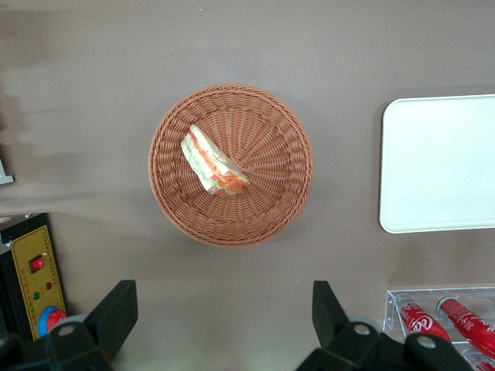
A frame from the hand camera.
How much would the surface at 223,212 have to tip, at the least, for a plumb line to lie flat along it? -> Roughly 86 deg
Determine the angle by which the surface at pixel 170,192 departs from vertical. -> Roughly 33 deg
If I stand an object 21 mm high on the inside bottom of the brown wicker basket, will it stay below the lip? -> Yes
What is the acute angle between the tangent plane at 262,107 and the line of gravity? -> Roughly 31 deg
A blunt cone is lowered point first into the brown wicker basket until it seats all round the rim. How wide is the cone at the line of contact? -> Roughly 274 mm
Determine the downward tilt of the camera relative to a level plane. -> Roughly 80 deg
